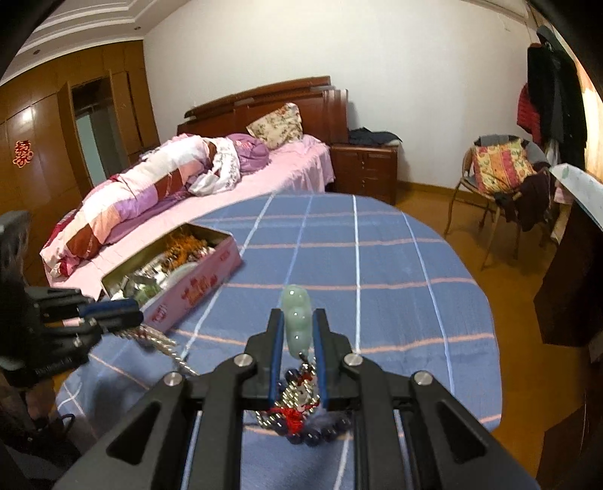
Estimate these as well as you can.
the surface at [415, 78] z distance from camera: 127.8 centimeters.
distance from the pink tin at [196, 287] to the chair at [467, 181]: 141.5 centimeters.
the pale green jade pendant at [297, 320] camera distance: 11.6 centimeters.
